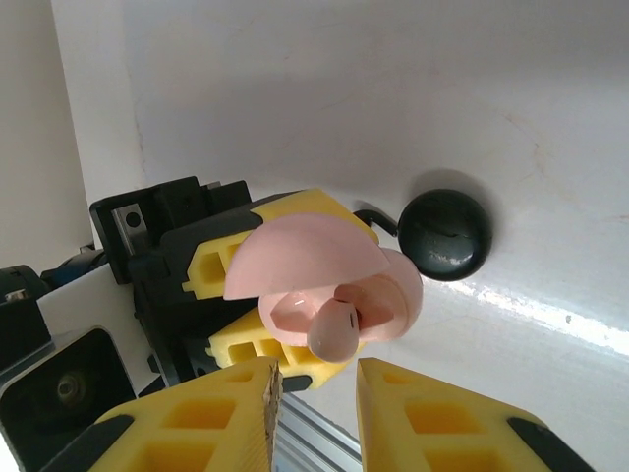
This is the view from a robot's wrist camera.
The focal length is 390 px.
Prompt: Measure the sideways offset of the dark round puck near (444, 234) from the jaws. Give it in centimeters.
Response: 6.5 cm right

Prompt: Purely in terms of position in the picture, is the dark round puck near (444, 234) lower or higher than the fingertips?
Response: higher

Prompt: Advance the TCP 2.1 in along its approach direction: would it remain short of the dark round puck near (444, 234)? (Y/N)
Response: Y

